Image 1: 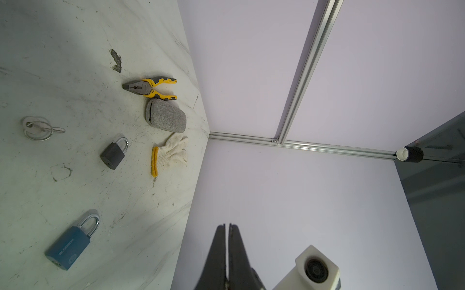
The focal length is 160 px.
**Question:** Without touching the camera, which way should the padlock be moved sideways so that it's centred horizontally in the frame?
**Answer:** right

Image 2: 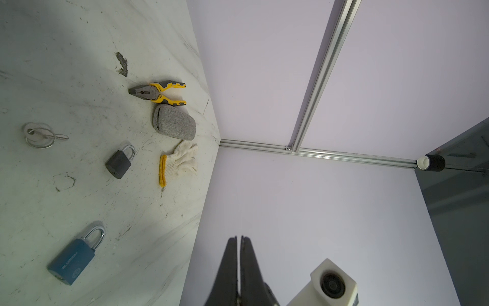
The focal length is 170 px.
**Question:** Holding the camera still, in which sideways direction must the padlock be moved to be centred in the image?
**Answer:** right

